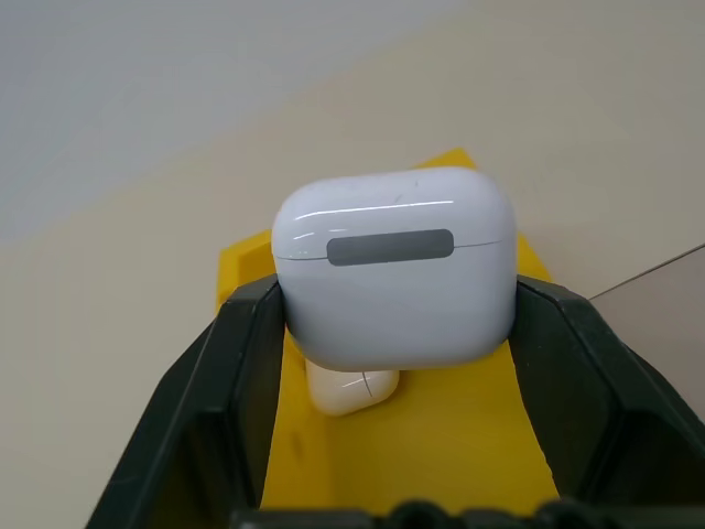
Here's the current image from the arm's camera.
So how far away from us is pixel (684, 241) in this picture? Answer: 18.9 centimeters
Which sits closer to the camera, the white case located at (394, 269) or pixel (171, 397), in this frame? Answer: pixel (171, 397)
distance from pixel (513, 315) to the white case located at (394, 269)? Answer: 2.7 centimeters
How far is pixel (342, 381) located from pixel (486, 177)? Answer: 11.2 centimeters
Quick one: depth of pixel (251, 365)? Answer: 6.7 centimeters
